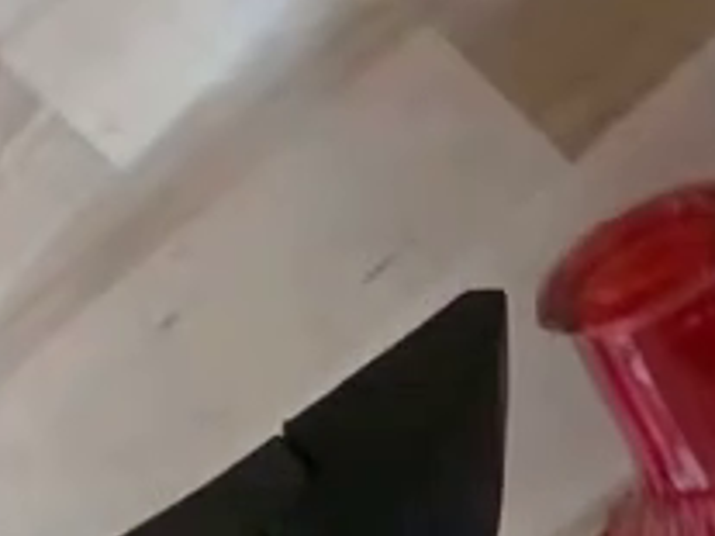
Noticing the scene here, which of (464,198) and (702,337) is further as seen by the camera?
(464,198)

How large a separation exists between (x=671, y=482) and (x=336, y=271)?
0.215 ft

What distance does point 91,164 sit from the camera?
0.174 meters

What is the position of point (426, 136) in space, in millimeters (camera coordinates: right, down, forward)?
(10, -19, 162)

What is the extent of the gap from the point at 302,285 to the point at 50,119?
44 millimetres

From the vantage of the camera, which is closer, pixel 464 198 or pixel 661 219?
pixel 661 219

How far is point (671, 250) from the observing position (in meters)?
0.123

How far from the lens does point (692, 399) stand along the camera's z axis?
122 millimetres

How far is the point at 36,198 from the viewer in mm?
178

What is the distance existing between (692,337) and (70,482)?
0.115 m

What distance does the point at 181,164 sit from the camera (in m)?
0.171

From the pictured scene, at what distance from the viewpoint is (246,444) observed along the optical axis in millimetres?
189

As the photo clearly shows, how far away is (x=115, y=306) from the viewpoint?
0.601 feet

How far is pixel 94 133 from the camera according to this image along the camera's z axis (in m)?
0.172

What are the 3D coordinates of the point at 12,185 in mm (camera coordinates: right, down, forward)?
(-50, -13, 178)

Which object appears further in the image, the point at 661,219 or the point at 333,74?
the point at 333,74

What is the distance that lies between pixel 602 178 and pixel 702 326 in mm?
44

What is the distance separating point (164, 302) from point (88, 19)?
0.044 metres

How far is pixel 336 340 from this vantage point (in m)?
0.178

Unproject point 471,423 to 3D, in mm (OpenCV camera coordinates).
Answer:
(9, 12, 86)

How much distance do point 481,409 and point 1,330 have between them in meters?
0.118
